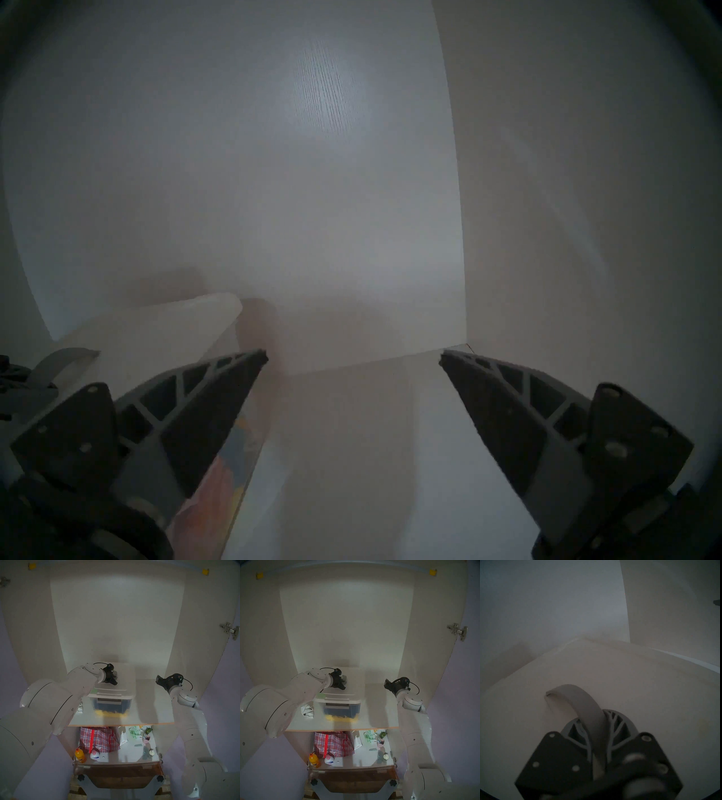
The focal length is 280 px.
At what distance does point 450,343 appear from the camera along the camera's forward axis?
1.807 ft

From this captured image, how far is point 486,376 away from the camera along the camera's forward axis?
80 millimetres

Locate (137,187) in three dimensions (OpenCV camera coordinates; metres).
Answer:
(-0.381, -0.154, 0.424)

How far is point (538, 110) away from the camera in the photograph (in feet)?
0.738

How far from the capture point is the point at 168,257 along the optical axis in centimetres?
46.9

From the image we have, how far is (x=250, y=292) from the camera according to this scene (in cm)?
49.8

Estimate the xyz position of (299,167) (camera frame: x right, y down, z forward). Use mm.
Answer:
(-91, -175, 430)

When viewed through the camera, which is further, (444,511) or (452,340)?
(452,340)

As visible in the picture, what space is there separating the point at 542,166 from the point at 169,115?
1.734 ft

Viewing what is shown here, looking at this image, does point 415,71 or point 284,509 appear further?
point 415,71

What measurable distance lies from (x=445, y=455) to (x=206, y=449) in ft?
1.169

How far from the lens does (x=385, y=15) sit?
355 mm

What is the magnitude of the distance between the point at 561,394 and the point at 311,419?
0.450 meters

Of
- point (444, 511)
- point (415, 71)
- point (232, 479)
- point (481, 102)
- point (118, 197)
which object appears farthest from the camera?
point (118, 197)

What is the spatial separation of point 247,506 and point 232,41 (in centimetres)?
66.1

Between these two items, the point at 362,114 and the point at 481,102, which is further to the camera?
the point at 362,114

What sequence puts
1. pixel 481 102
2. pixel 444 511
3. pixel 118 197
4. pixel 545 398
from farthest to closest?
pixel 118 197, pixel 481 102, pixel 444 511, pixel 545 398

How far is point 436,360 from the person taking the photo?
0.528 metres

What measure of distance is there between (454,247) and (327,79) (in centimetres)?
34.6

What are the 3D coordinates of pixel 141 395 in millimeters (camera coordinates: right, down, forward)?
(-55, 31, 62)

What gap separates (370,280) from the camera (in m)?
0.499

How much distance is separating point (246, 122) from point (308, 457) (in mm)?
512

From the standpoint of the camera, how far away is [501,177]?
0.322 metres
